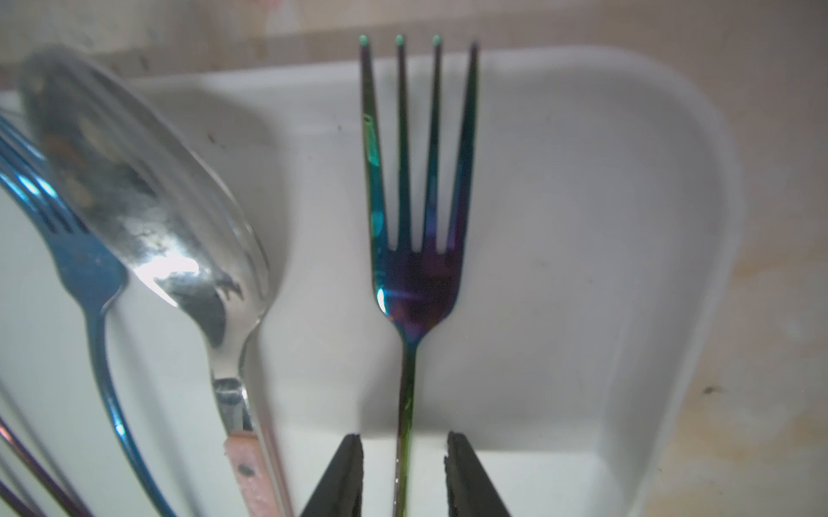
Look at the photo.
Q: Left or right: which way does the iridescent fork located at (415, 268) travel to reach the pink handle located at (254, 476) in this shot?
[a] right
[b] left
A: b
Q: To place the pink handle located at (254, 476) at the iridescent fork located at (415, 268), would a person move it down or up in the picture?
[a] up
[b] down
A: a
